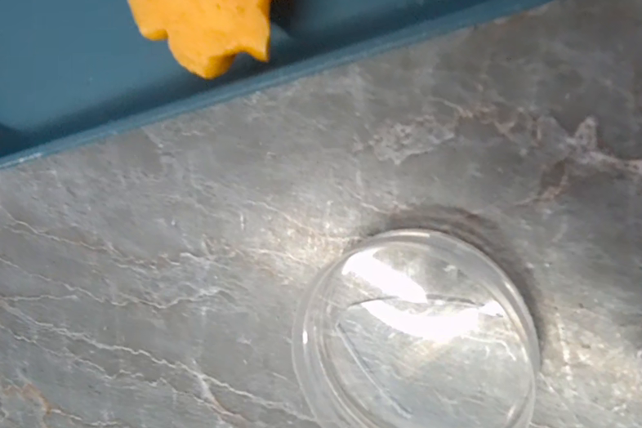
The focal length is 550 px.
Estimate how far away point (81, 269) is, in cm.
18.3
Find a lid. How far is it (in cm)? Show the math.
Location: (417, 345)
Edges: (298, 330), (536, 379)
Size in the image = sqrt((536 - 298)**2 + (379 - 330)**2) = 243 px
Physical size ~ 6.8 cm
Distance = focal length * physical size / size in the image = 550 * 6.8 / 243 = 15.4 cm
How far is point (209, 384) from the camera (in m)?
0.18
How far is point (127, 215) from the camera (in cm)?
16.8
